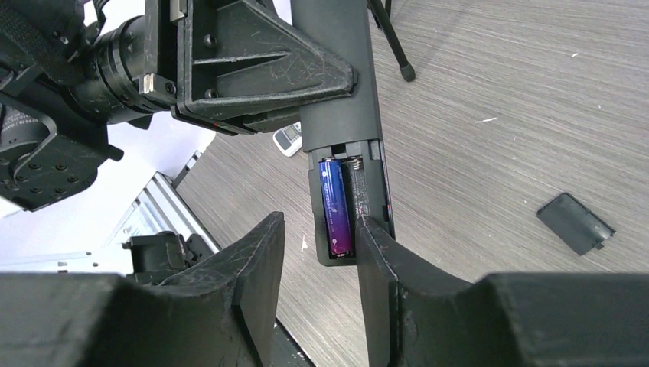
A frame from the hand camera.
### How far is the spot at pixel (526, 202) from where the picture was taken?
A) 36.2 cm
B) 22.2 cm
A)

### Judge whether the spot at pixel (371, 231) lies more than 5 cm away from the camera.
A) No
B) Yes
B)

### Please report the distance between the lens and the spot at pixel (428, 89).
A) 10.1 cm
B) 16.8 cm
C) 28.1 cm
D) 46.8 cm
D)

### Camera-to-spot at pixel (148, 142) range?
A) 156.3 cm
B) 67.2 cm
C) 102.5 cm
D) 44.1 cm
B)

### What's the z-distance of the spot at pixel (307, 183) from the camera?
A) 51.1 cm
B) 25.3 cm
A)

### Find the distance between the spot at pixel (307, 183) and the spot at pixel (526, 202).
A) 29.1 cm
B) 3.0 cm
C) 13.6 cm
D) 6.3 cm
A)

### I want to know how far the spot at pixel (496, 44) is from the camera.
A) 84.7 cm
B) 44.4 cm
B)

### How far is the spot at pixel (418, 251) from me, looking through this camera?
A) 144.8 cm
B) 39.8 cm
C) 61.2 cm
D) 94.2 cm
B)

